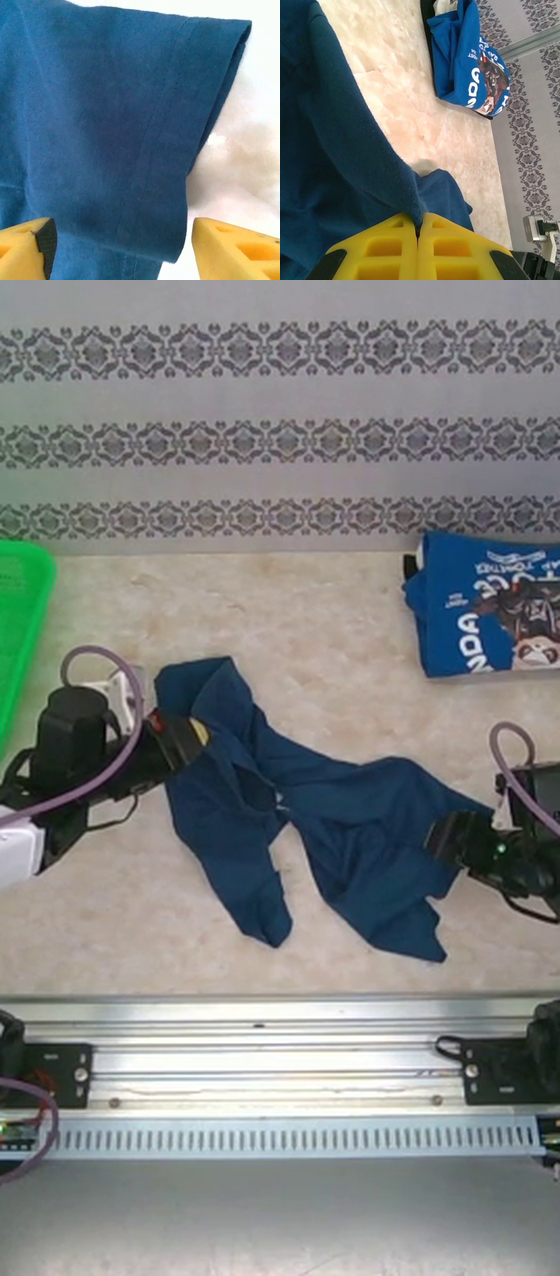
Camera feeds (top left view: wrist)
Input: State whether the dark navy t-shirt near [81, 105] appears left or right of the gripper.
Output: Hmm, left.
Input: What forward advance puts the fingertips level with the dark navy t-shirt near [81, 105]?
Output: The dark navy t-shirt near [81, 105]: 0.043 m.
